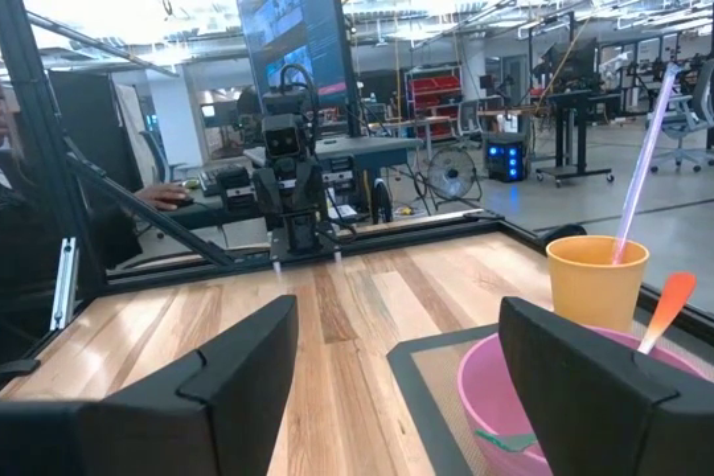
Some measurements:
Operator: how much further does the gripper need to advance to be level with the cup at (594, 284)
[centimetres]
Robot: about 23.2 centimetres
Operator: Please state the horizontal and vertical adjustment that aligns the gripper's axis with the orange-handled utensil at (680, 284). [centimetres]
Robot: right by 22.6 centimetres, then down by 8.6 centimetres
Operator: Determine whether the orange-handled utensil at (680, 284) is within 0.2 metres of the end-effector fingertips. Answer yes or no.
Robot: no
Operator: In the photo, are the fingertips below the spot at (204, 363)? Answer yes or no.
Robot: no
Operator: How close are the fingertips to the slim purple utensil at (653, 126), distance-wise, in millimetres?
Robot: about 394 millimetres
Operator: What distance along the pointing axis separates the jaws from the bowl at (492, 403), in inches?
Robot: about 6.2 inches
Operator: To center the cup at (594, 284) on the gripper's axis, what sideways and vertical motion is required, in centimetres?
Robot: right by 18.8 centimetres, then down by 10.7 centimetres
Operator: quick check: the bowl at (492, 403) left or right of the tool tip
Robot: right
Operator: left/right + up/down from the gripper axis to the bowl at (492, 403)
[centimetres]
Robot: right by 8.7 centimetres, then down by 16.7 centimetres
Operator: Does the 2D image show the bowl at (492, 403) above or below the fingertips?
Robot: below
